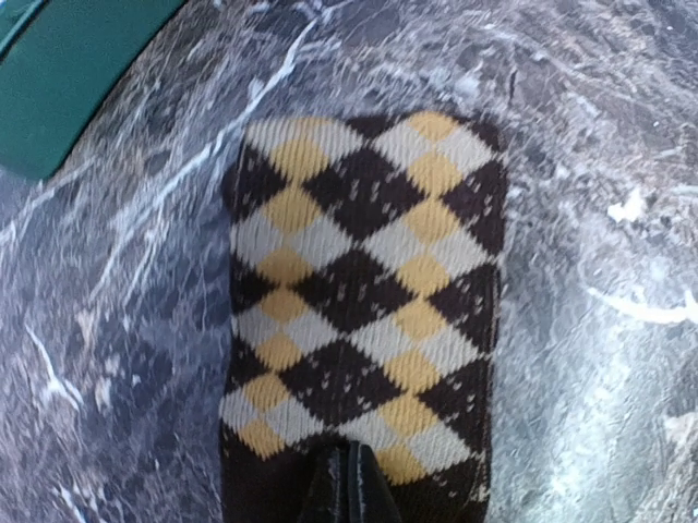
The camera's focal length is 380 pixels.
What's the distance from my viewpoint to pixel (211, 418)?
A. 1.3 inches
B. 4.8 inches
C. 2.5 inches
B
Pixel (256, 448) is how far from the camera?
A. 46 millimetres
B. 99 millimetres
B
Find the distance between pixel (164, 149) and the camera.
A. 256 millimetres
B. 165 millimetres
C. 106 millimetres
B
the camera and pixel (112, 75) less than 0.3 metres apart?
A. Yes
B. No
A
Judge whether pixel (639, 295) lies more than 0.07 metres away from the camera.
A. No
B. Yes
B
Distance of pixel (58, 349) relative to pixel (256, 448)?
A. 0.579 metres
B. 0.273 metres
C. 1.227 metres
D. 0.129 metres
D
